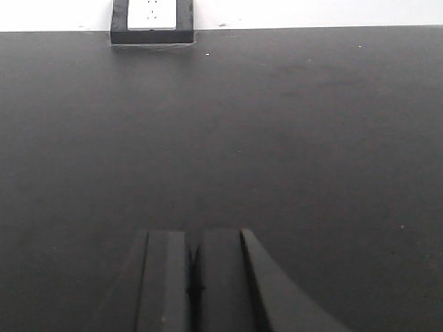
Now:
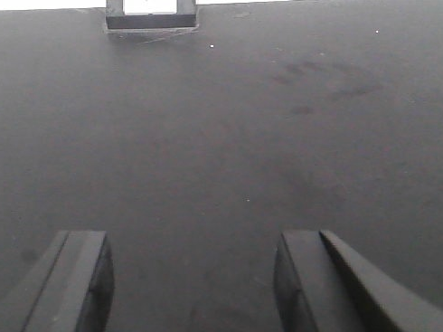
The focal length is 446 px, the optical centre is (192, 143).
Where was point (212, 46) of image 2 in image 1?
[207, 55]
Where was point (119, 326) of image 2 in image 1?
[110, 233]
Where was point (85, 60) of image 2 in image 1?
[89, 62]
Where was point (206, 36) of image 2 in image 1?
[202, 49]
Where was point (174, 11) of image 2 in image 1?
[174, 27]
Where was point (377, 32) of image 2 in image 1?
[360, 47]
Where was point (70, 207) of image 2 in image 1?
[68, 155]
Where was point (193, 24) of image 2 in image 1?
[191, 41]
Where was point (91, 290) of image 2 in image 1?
on the gripper
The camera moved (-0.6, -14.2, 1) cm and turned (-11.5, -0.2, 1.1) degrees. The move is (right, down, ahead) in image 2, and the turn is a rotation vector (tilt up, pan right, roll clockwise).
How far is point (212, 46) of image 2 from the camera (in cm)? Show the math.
Match in image 1: (207, 55)
Lens distortion: small
With the camera's turn undone = (207, 55) rotated by (11.5, 0.2, -1.1) degrees = (207, -44)
Shift in y = -44 − 46 = -90 px
Pixels from centre = -44 − 143 = -187 px
Depth = (focal length × move down − pixels from centre × move ahead) / shift = (446 × (-14.2) − (-187) × 1) / (-90) = (-6333.2 − (-187)) / (-90) = -6146.2 / (-90) = 68.3 cm
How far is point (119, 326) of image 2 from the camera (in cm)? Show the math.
Match in image 1: (110, 233)
Lens distortion: small
With the camera's turn undone = (110, 233) rotated by (11.5, 0.2, -1.1) degrees = (114, 144)
Shift in y = 144 − 326 = -182 px
Pixels from centre = 144 − 143 = 1 px
Depth = (focal length × move down − pixels from centre × move ahead) / shift = (446 × (-14.2) − 1 × 1) / (-182) = (-6333.2 − 1) / (-182) = -6334.2 / (-182) = 34.8 cm
